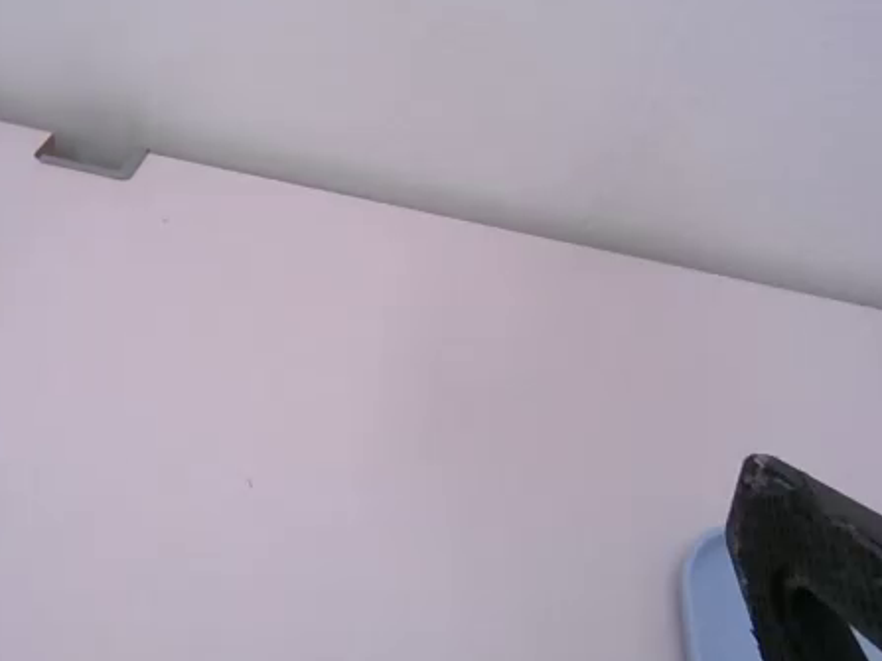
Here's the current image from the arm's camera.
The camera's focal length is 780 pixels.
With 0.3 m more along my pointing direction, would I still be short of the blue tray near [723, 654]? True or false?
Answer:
False
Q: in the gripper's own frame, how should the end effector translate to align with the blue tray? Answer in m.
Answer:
Right: 0.145 m, then down: 0.211 m
